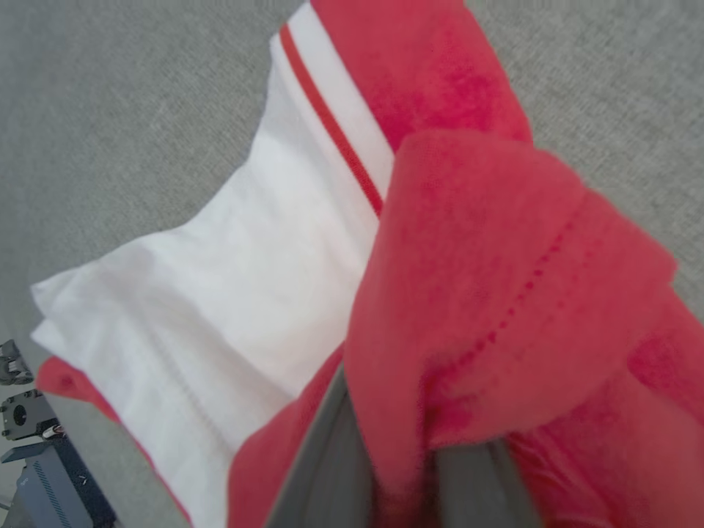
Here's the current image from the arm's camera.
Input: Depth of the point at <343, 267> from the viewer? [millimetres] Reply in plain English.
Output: Looking through the camera, the point at <343, 267> is about 111 millimetres away.
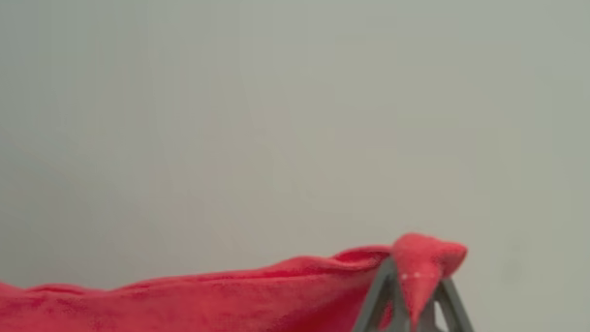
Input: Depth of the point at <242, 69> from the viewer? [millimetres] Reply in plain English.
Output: Looking through the camera, the point at <242, 69> is about 404 millimetres away.
